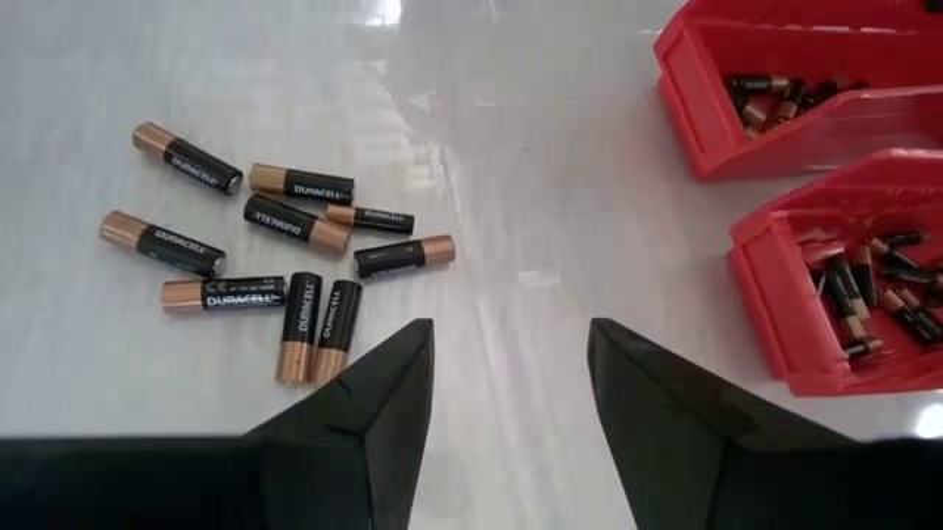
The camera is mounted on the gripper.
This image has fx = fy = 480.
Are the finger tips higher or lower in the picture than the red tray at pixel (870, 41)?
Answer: lower
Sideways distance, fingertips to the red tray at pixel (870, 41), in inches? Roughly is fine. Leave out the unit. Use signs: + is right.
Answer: 11
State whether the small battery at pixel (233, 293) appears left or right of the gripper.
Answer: left
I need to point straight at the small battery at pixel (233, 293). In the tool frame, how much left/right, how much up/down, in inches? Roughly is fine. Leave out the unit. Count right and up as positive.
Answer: -4, -1
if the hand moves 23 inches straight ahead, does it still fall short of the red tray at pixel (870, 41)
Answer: no
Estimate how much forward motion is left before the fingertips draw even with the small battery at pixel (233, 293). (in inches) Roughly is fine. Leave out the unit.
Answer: 4
